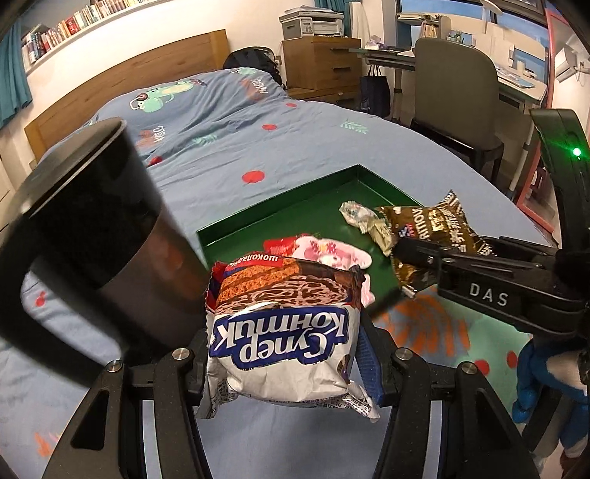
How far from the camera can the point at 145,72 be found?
3.356 ft

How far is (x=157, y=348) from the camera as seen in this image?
0.178 m

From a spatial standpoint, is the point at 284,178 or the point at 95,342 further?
the point at 284,178

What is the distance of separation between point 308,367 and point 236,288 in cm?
3.9

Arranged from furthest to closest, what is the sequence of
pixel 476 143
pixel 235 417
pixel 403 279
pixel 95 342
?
pixel 476 143 → pixel 95 342 → pixel 235 417 → pixel 403 279

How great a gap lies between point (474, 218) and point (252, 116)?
0.747 metres

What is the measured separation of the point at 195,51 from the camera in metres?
1.123

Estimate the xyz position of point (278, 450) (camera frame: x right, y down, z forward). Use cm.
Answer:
(-1.4, 18.8, 15.0)

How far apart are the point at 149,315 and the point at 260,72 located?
1.299 m

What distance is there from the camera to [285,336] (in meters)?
0.073

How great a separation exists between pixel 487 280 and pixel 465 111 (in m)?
1.017

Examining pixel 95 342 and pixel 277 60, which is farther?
pixel 277 60

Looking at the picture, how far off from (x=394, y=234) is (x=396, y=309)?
0.379ft

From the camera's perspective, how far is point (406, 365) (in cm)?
6.5

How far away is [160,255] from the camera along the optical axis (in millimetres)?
163

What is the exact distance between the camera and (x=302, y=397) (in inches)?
2.56

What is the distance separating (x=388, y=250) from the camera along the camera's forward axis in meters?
0.283

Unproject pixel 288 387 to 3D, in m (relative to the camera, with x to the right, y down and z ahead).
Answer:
(-0.002, 0.048, 0.066)

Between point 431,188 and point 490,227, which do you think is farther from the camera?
point 431,188

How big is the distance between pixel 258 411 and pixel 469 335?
237 mm

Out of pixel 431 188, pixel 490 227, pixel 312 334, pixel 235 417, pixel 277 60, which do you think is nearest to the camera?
pixel 312 334

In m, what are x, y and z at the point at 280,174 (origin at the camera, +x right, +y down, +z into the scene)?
(-0.028, -0.126, 0.452)

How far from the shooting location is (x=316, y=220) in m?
0.356
